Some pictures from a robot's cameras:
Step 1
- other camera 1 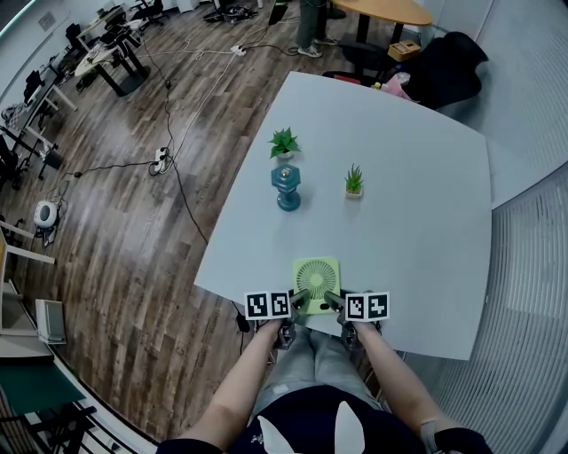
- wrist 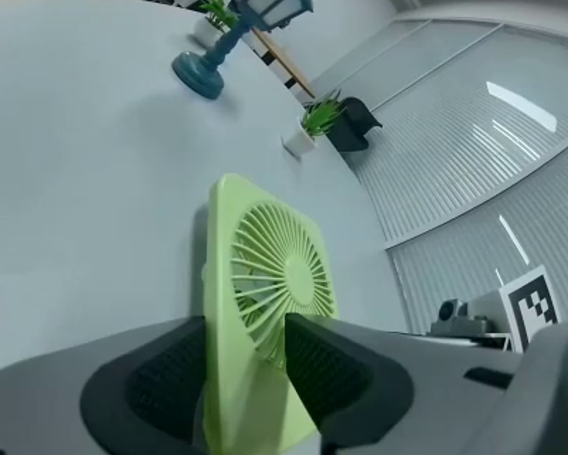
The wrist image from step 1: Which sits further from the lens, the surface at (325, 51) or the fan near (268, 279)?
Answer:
the surface at (325, 51)
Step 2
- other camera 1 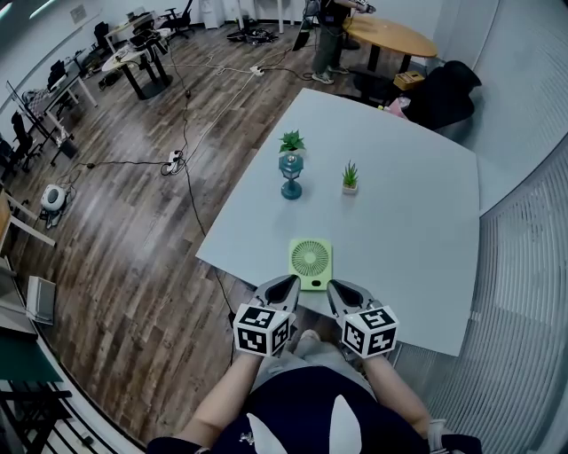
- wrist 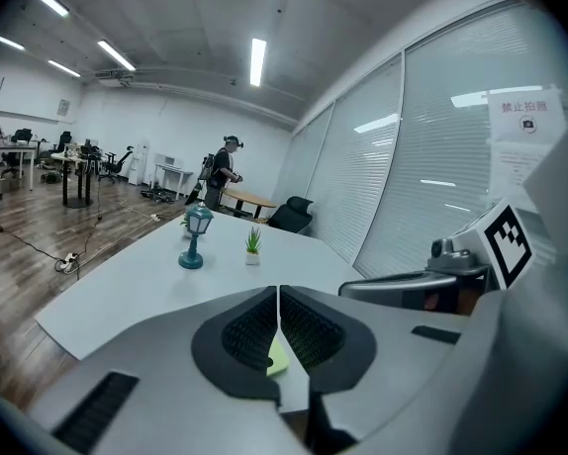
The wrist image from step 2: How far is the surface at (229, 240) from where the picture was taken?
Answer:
approx. 64.1 cm
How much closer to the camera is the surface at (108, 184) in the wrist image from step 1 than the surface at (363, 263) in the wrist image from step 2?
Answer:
69.8 cm
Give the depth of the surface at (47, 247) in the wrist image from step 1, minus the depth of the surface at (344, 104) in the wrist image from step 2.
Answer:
-126.6 cm
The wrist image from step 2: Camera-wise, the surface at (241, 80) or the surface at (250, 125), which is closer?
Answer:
the surface at (241, 80)
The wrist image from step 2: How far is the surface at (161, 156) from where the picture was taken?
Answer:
approx. 270.2 cm
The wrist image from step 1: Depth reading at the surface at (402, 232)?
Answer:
approx. 81.9 cm
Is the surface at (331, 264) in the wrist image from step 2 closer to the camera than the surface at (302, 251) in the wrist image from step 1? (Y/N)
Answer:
N
